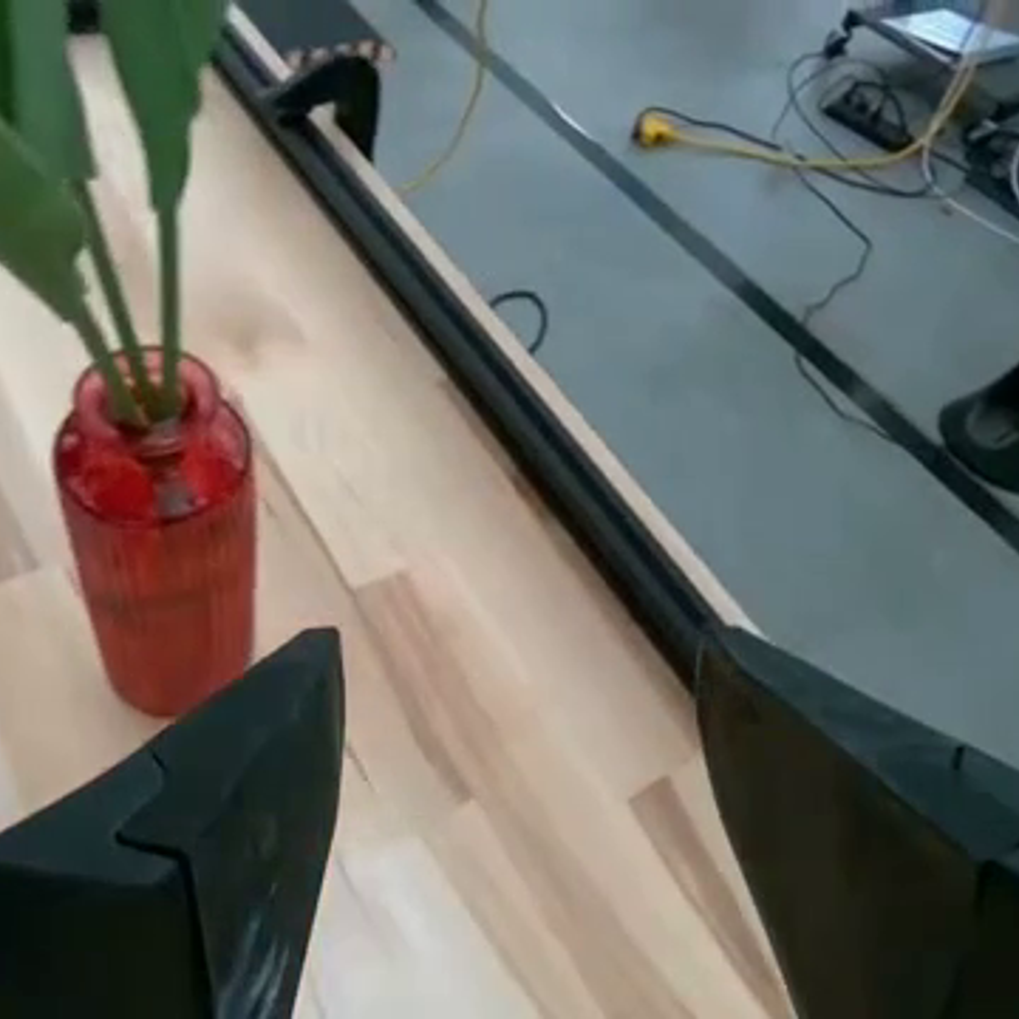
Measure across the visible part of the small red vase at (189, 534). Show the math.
Actual span ~ 4.8 cm
Edges: (74, 551), (256, 525)
Span in the image = sqrt((256 - 74)**2 + (551 - 525)**2) = 184 px
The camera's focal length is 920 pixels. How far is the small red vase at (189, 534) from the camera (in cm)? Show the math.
Distance = focal length * actual span / span in the image = 920 * 4.8 / 184 = 24.0 cm
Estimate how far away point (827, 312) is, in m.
2.080
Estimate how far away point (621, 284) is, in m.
2.023
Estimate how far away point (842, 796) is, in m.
0.074
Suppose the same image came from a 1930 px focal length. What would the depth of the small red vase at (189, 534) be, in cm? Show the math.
Distance = focal length * actual span / span in the image = 1930 * 4.8 / 184 = 50.3 cm
